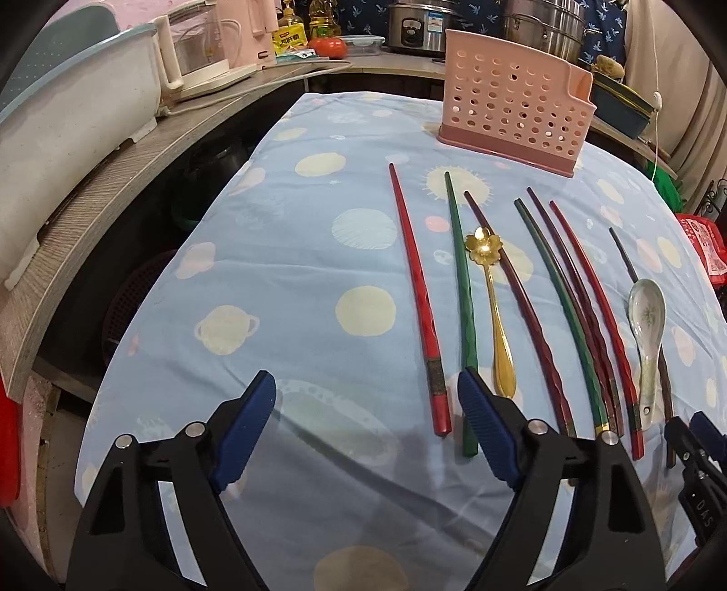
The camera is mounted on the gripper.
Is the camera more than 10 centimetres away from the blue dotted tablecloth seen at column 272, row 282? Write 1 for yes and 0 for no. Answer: 1
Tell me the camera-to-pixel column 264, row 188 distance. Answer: Roughly 24.8 centimetres
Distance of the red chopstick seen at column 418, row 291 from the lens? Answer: Roughly 17.0 centimetres
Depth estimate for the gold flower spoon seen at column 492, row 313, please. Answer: Roughly 16.0 centimetres
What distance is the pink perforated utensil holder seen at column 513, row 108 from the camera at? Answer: Roughly 22.6 centimetres
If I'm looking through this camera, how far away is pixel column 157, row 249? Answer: Roughly 48.5 centimetres
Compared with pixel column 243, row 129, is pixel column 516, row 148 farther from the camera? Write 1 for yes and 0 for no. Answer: 0
